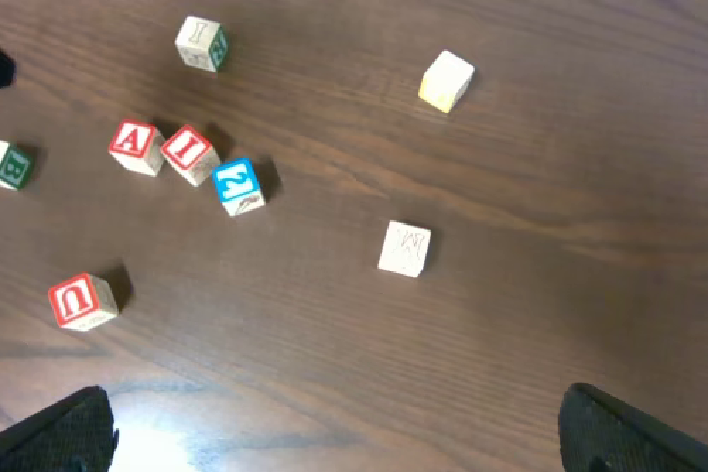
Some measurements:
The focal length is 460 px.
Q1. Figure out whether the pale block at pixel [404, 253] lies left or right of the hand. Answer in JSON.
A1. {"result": "right"}

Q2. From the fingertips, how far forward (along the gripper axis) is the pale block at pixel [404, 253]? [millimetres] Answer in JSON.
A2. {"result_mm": 223}

